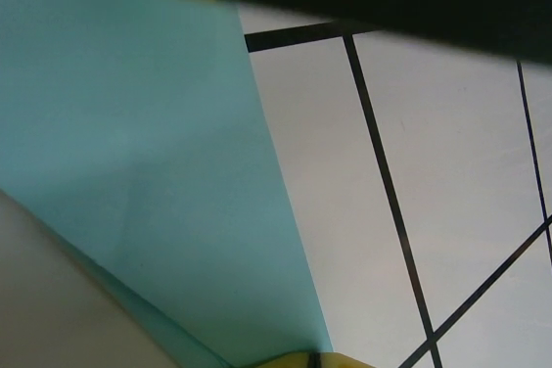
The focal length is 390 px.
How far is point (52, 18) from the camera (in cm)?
6.4
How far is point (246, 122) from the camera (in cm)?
8.5
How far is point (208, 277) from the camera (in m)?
0.080
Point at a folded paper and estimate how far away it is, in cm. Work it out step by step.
Location: (144, 188)
Edges: (28, 210), (271, 141)
Size in the image = sqrt((271 - 28)^2 + (210 - 141)^2) = 253 px
True size ≈ 4.9 cm
Depth = focal length * true size / size in the image = 390 * 4.9 / 253 = 7.6 cm
